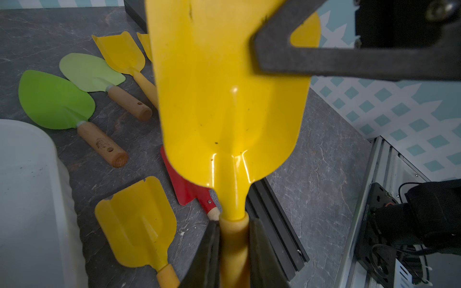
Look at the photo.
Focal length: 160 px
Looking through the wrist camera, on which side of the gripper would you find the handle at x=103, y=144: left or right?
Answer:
Left.
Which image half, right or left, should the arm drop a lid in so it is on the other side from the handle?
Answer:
Right.
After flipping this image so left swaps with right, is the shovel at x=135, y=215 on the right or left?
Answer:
Right.
